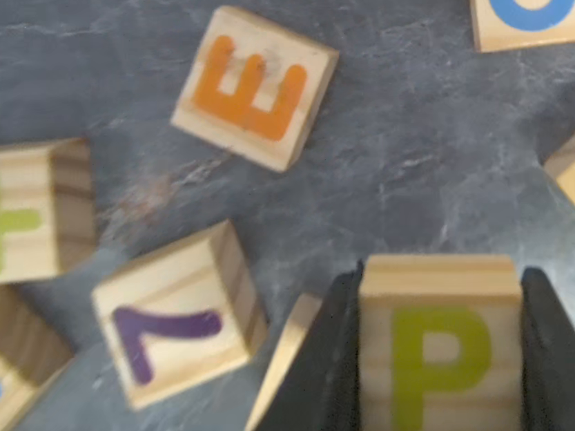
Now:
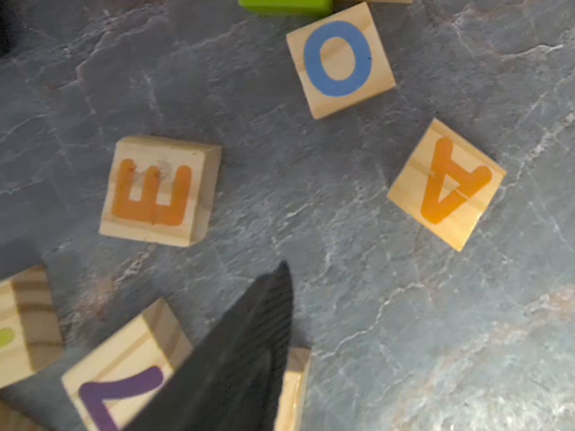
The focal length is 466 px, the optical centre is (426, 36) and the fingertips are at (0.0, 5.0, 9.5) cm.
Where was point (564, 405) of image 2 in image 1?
out of view
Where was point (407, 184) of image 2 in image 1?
out of view
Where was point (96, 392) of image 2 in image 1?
[135, 322]
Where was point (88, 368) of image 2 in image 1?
[127, 288]
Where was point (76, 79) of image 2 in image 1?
out of view
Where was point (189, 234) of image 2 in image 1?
[288, 156]
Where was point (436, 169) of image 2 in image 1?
out of view
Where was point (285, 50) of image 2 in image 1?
out of view
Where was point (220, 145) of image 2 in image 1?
[339, 50]
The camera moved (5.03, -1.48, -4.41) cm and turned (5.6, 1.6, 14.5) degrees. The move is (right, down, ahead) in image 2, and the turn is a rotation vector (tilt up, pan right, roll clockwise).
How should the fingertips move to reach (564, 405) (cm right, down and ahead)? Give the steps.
In image 1: out of view, so can't triangulate
Estimated depth ≈ 16.2 cm
Right of the camera ≈ 4.8 cm
Down from the camera ≈ 12.0 cm
Offset = (right, down, depth) - fingertips = (4.8, 12.0, 16.2) - (0.0, 5.0, 9.5) = (4.8, 7.0, 6.7) cm
Would the fingertips close on that exact spot? no
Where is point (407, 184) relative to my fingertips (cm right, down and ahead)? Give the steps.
In image 1: out of view, so can't triangulate
Estimated depth ≈ 15.6 cm
Right of the camera ≈ -0.6 cm
Down from the camera ≈ 4.6 cm
Offset = (right, down, depth) - fingertips = (-0.6, 4.6, 15.6) - (0.0, 5.0, 9.5) = (-0.6, -0.4, 6.1) cm
Would the fingertips close on that exact spot? no
